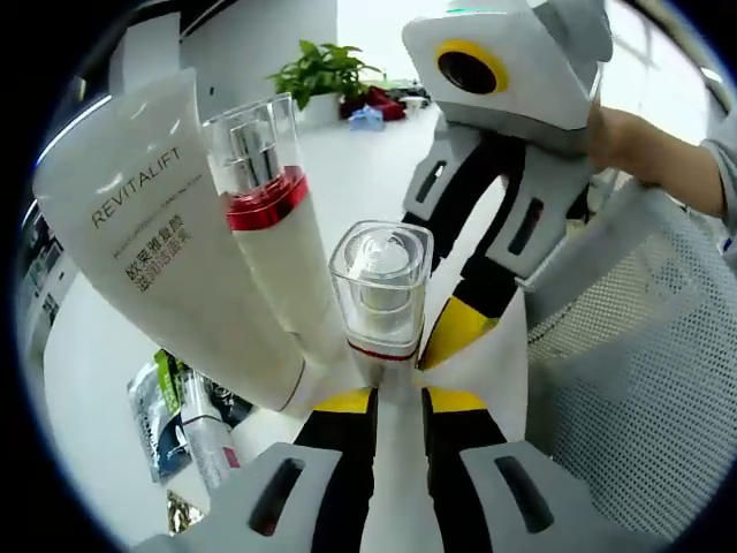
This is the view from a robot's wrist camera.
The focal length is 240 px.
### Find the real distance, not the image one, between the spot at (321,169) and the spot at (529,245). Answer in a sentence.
In the real scene, the spot at (321,169) and the spot at (529,245) are separated by 17 in, point to point.

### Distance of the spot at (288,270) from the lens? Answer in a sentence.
From the lens, the spot at (288,270) is about 4 in away.

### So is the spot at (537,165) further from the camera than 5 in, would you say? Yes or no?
No

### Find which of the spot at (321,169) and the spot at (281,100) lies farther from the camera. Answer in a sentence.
Measured from the camera, the farther of the spot at (321,169) and the spot at (281,100) is the spot at (321,169).

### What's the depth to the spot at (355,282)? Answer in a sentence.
The spot at (355,282) appears at a camera distance of 3 in.

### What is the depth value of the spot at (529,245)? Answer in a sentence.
The depth of the spot at (529,245) is 3 in.

